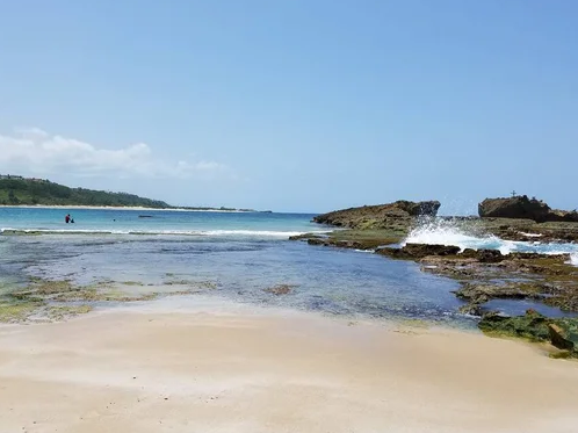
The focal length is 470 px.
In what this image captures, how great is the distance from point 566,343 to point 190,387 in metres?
7.71

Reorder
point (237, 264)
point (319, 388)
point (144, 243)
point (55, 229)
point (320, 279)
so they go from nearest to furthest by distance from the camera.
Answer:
point (319, 388)
point (320, 279)
point (237, 264)
point (144, 243)
point (55, 229)

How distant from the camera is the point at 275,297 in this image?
47.9 feet

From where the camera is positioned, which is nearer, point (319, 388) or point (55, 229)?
point (319, 388)

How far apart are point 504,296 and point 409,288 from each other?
10.2ft

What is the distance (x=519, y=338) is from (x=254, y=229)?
52987mm

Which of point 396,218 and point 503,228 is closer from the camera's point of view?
point 503,228

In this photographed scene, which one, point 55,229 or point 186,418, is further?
point 55,229

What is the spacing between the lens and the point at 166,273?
19.1 metres

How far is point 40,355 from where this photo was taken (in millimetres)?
8082

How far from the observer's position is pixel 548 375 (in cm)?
817

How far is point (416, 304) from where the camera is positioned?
46.6 ft

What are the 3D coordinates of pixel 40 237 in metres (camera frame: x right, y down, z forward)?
(-19.33, 1.63, 36.32)

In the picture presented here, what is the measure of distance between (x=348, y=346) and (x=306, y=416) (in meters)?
3.57

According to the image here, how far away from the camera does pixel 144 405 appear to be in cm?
604

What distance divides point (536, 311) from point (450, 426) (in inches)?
324

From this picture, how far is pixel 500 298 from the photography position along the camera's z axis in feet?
50.4

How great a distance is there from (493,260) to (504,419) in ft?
67.8

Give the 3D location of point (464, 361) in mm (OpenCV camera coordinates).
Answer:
(3217, 2660, 8778)

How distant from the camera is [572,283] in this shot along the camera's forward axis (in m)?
18.5

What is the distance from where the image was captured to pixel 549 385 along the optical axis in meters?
7.65

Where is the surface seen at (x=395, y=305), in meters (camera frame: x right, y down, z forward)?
(3.09, 2.61, 13.93)

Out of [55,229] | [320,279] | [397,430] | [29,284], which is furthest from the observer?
[55,229]
